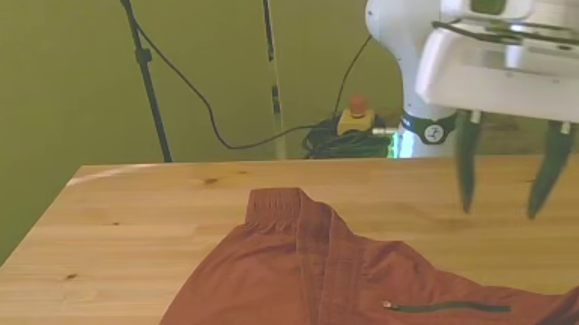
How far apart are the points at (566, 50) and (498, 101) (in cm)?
7.4
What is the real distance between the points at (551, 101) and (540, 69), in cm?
3.1
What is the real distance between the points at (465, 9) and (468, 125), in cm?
10.5
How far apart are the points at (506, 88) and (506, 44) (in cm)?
3.8
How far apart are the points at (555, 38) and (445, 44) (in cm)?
9.7
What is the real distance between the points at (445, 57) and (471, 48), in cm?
2.5
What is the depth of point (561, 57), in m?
0.53
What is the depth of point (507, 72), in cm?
53.0
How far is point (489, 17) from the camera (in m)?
0.50
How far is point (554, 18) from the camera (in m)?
0.49
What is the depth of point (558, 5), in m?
0.49
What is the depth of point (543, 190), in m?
0.57
